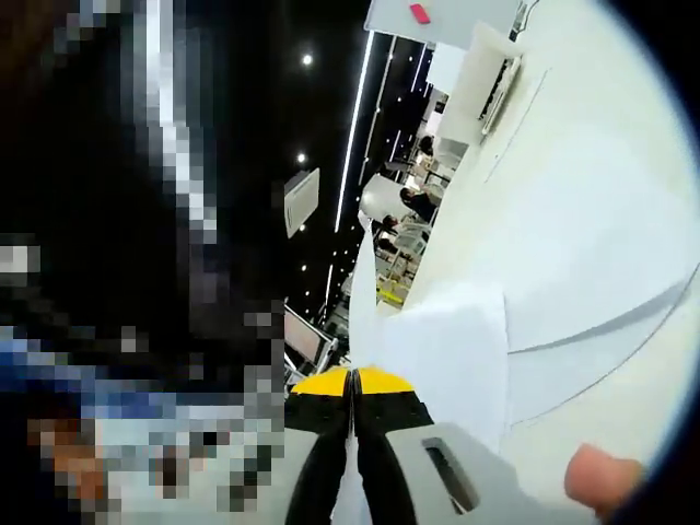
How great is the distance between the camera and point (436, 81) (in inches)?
26.62

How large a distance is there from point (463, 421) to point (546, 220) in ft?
0.573

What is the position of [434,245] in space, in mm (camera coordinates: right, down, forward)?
(263, -63, 690)

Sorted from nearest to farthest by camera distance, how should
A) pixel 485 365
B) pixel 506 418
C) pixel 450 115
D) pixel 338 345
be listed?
1. pixel 506 418
2. pixel 485 365
3. pixel 450 115
4. pixel 338 345

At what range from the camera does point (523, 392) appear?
0.089 m

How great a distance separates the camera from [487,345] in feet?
0.521

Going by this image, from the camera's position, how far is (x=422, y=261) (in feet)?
2.545

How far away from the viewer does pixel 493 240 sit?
24.8cm

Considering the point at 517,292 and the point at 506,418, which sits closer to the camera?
the point at 506,418

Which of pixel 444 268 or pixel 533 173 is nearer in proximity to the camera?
pixel 533 173

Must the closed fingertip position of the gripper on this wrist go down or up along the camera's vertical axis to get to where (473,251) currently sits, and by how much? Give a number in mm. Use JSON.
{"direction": "up", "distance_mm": 77}

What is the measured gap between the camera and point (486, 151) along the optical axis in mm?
469

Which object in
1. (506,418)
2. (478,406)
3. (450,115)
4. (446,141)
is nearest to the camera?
(506,418)

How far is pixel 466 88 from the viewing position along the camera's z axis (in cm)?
44.7

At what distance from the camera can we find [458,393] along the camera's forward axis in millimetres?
157

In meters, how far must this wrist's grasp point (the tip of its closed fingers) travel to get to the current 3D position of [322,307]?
5.444

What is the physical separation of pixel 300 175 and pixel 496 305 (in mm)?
3724

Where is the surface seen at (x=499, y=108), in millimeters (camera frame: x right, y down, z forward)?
(395, -417, 409)

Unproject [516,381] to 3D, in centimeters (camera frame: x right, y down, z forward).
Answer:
(10.1, 7.1, 10.0)

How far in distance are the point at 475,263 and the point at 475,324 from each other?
0.109m

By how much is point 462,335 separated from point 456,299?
0.261ft

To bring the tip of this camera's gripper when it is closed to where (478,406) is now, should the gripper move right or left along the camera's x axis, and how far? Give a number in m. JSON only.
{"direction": "right", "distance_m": 0.079}

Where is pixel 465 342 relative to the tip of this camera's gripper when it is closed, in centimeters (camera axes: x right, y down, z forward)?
(10.3, 2.2, 7.3)

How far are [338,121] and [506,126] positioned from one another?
404.2 centimetres

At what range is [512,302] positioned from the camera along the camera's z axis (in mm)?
152

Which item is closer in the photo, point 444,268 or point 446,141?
point 444,268

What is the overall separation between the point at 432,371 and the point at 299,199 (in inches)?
141.53
